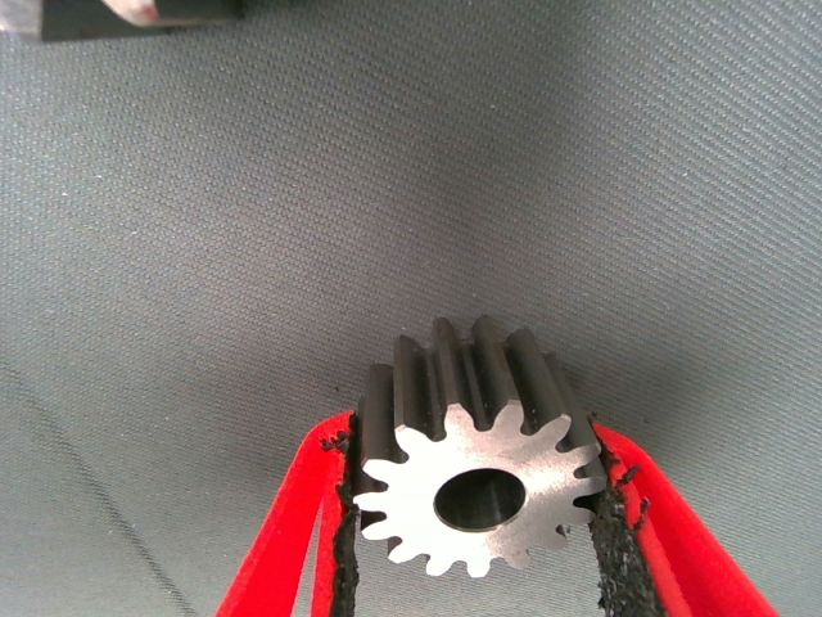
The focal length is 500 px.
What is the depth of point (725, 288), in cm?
9.5
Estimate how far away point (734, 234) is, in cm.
8.8
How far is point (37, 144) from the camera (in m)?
0.075
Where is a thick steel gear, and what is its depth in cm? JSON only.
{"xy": [480, 450], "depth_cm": 7.6}
